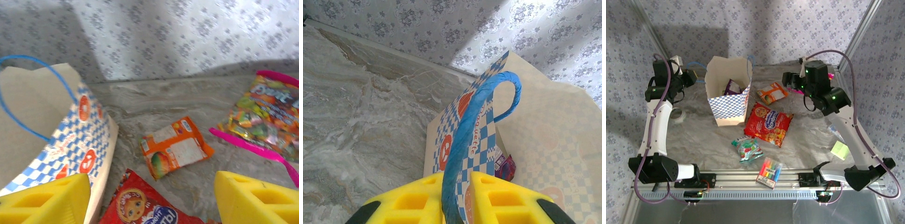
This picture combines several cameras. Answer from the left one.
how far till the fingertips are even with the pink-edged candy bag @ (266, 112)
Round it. The pink-edged candy bag @ (266, 112): 31cm.
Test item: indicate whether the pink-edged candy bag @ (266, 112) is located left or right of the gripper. Going by the photo, right.
